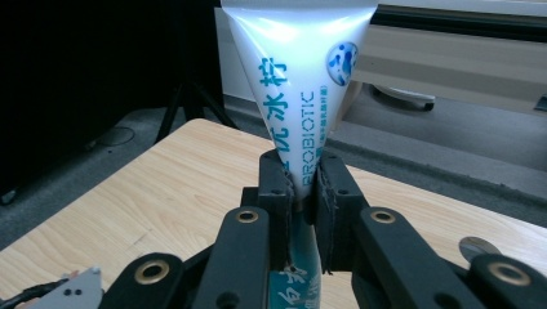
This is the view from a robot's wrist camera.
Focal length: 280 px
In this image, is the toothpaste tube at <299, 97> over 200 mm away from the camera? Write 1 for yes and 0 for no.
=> 0
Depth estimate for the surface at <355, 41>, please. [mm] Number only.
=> 72
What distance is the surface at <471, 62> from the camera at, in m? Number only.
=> 1.072
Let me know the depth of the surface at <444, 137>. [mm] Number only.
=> 1469
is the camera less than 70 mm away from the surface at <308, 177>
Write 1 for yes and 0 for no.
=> 0
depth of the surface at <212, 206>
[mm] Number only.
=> 424
